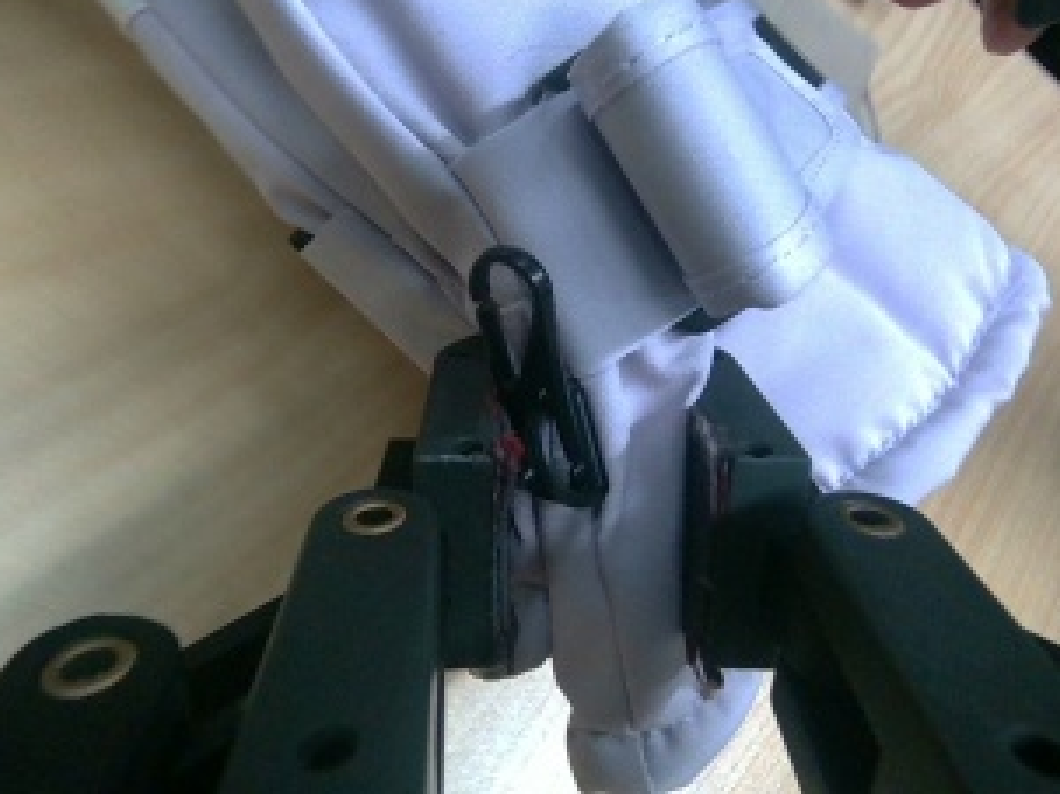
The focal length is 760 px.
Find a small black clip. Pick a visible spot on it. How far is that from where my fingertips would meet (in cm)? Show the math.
Where the fingertips would meet: pixel (576, 418), depth ≈ 11.2 cm
Small black clip: pixel (540, 397), depth ≈ 8.7 cm
Forward = object depth - fingertip depth = 8.7 - 11.2 = -2.5 cm
Right of the fingertips ≈ -0.6 cm
Down from the fingertips ≈ -0.4 cm
Distance = sqrt(forward^2 + right^2 + down^2) = sqrt((-2.5)^2 + (-0.6)^2 + (-0.4)^2) = 2.6 cm
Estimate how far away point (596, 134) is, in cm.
8.1
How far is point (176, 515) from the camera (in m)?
0.136
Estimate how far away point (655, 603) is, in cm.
9.0
